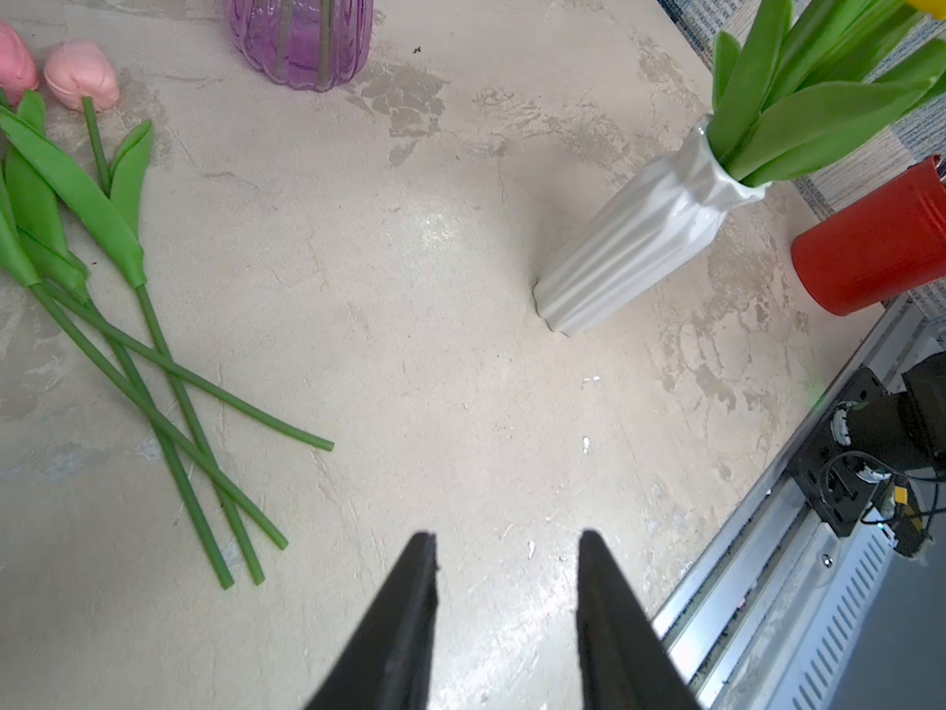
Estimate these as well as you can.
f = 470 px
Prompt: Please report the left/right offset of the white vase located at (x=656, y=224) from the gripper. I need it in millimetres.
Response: right 83 millimetres

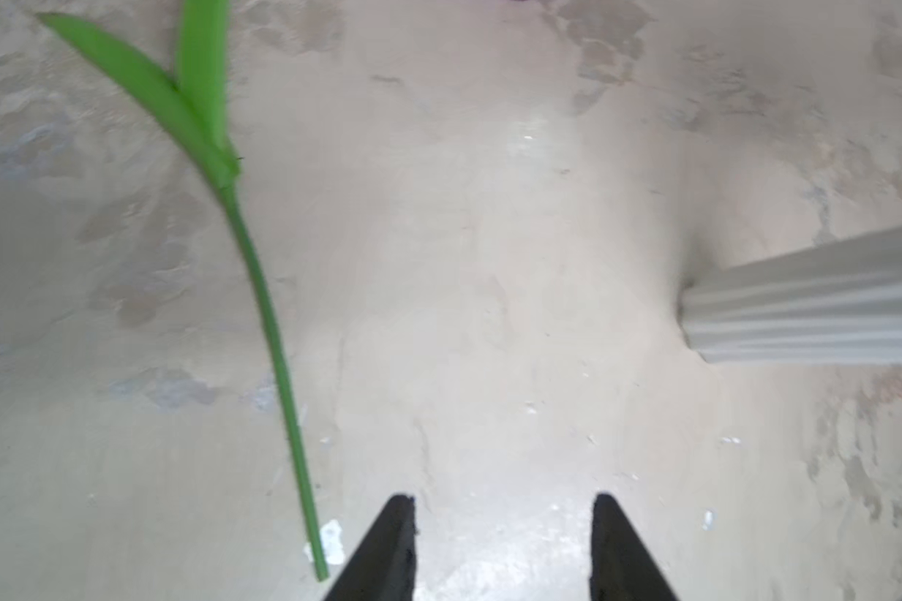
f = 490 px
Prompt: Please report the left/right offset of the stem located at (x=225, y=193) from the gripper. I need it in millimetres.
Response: left 131 millimetres

